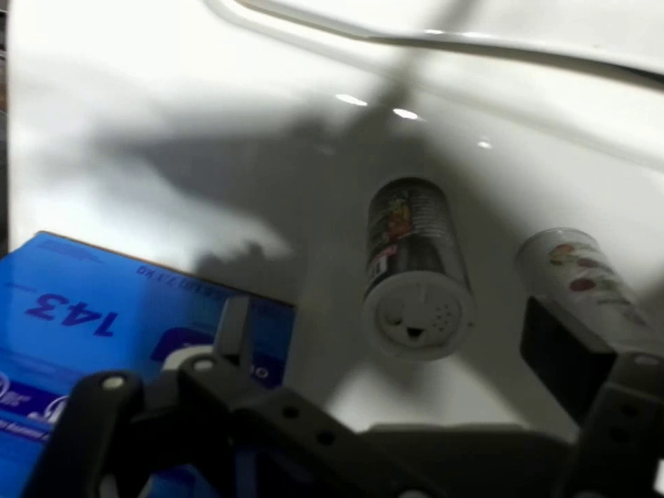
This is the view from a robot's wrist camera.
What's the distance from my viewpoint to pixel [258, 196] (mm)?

278 millimetres

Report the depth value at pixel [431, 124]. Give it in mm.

259 millimetres

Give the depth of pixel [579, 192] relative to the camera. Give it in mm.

269 millimetres

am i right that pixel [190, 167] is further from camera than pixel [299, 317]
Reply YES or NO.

NO

